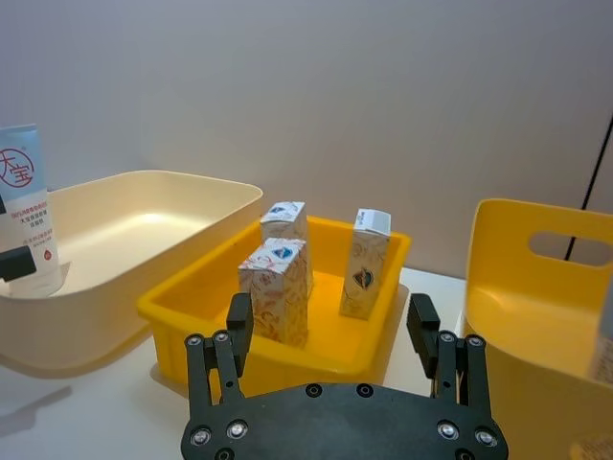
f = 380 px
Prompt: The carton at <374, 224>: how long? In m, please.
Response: Roughly 0.113m.

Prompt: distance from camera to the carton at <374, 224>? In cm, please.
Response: The depth is 36.3cm.

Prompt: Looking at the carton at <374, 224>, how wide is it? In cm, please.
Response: I'd put it at 3.3cm.

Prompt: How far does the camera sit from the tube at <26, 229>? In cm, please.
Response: 37.4cm from the camera.

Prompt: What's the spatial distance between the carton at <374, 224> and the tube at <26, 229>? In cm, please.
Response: They're about 34.6cm apart.

